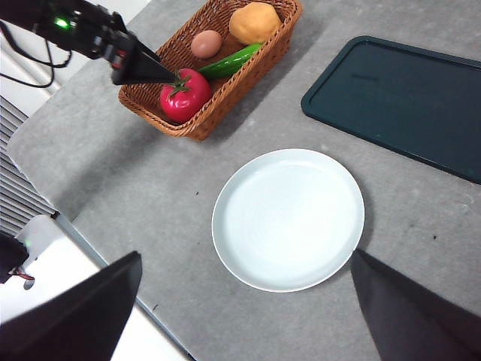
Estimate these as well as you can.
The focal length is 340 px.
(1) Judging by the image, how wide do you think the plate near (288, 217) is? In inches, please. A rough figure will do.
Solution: About 7 inches.
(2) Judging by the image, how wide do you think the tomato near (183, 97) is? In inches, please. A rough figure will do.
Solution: About 2 inches.
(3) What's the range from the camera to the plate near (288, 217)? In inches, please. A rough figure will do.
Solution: Around 16 inches.
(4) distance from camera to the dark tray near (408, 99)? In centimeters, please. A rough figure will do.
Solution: Roughly 44 centimeters.
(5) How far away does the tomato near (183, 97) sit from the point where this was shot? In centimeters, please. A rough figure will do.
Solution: Around 48 centimeters.
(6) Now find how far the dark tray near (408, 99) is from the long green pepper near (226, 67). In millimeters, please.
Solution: Around 275 millimeters, point to point.
